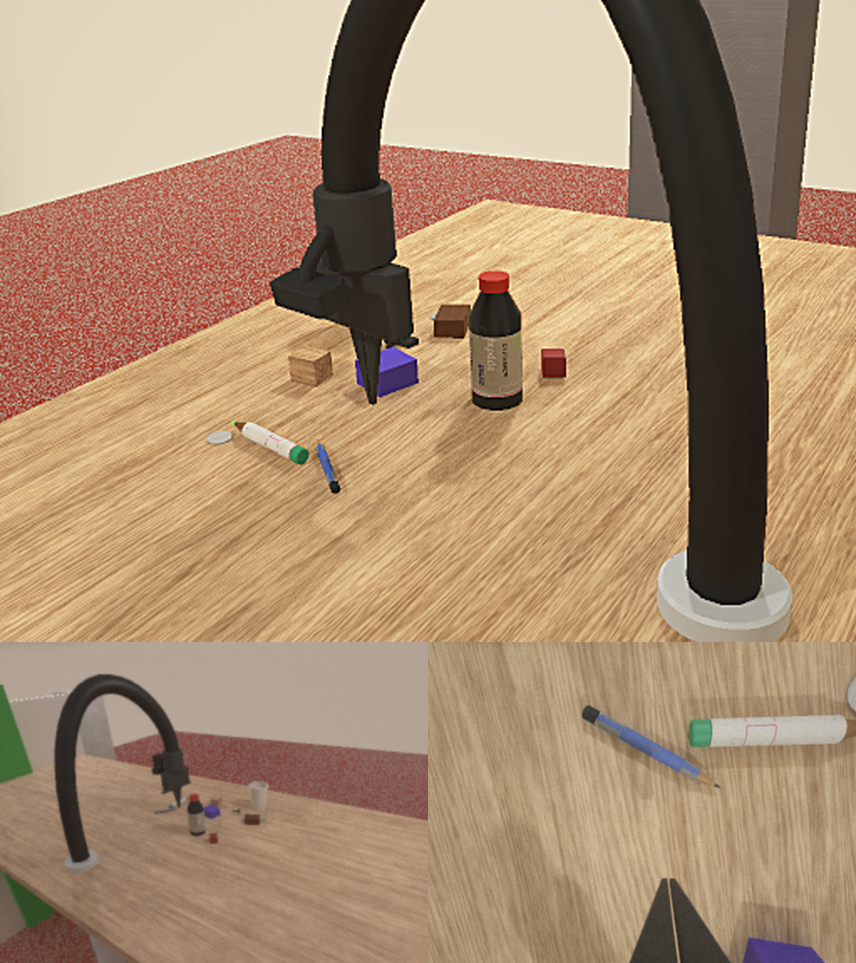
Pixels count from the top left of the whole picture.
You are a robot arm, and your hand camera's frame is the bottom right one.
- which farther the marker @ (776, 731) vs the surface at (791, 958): the surface at (791, 958)
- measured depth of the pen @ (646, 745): 0.144 metres
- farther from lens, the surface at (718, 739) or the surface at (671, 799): the surface at (671, 799)
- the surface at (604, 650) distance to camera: 0.144 metres
